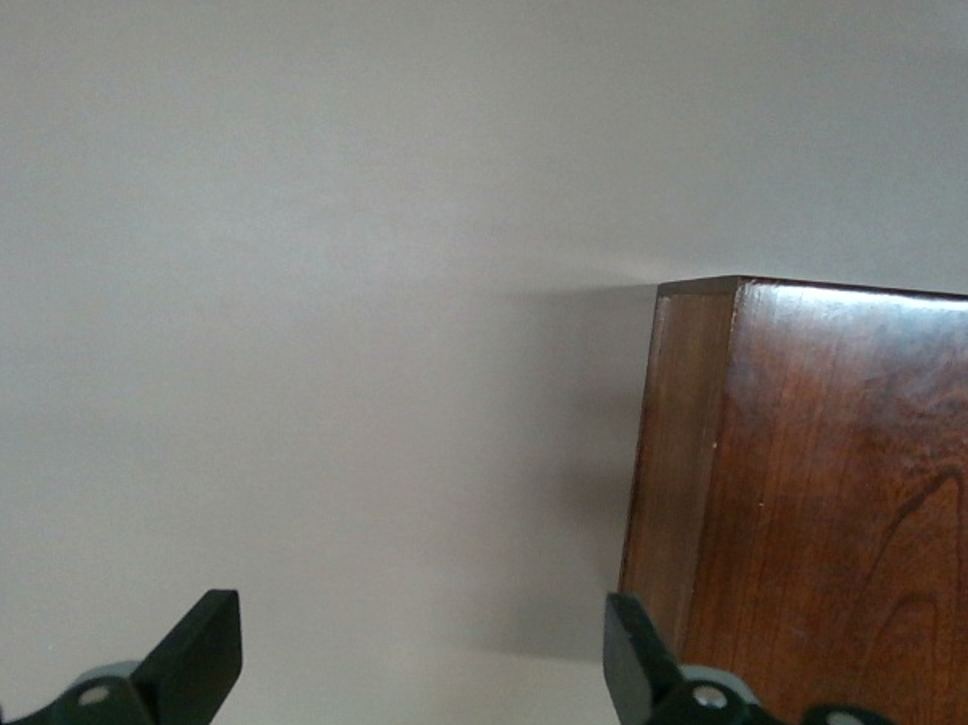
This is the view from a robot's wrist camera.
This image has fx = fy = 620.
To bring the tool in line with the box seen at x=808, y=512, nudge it right.
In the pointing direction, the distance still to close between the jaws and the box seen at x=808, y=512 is 0.253 m.
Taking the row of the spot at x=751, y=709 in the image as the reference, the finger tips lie above it.
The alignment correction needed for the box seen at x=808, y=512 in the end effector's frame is 0.247 m to the right and 0.043 m down.
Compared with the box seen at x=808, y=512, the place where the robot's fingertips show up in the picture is lower.
